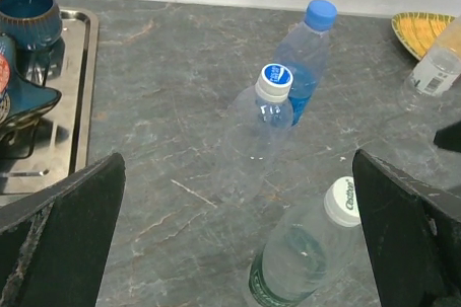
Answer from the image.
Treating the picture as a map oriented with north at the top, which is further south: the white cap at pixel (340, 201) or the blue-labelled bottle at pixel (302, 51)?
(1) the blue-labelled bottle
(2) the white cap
2
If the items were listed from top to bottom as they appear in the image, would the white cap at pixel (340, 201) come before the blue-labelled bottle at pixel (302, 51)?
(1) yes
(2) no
2
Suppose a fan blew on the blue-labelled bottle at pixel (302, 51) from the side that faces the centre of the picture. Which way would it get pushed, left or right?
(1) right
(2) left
1
